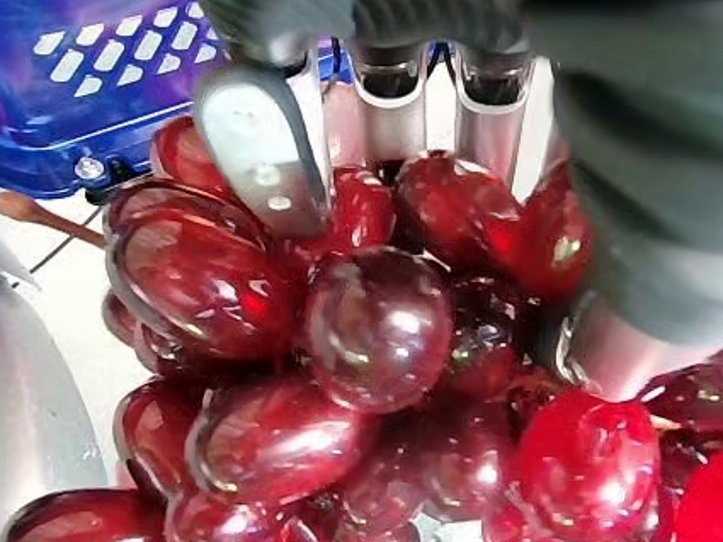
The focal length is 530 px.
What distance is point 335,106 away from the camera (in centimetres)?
14.9

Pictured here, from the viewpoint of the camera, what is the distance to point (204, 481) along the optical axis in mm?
100

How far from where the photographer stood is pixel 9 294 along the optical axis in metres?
0.397

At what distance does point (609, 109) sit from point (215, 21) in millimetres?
58

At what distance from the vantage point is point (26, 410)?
1.023 feet

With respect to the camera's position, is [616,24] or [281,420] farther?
[281,420]

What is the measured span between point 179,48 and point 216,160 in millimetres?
382

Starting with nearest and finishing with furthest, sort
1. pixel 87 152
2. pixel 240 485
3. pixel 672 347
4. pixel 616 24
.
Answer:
1. pixel 616 24
2. pixel 672 347
3. pixel 240 485
4. pixel 87 152

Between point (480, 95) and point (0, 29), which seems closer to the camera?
point (480, 95)

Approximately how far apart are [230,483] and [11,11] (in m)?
0.438

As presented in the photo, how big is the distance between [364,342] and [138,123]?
378 millimetres

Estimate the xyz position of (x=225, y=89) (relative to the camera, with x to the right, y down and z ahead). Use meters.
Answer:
(-0.021, -0.029, 0.093)

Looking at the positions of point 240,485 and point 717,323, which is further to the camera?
point 240,485

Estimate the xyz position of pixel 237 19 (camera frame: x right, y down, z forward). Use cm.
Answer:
(-1.7, -3.5, 8.3)

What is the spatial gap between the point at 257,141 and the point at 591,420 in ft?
0.255

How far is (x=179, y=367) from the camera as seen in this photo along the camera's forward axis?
0.396ft

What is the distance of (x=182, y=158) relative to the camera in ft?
0.411

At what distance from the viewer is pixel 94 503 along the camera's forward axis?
122mm

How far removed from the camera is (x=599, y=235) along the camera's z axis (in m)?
0.068

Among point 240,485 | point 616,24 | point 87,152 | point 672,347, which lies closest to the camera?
point 616,24

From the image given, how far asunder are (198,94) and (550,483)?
0.089m

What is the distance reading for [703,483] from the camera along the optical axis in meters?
0.099

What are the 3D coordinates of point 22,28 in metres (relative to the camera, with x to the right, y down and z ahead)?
(-0.227, -0.163, 0.419)
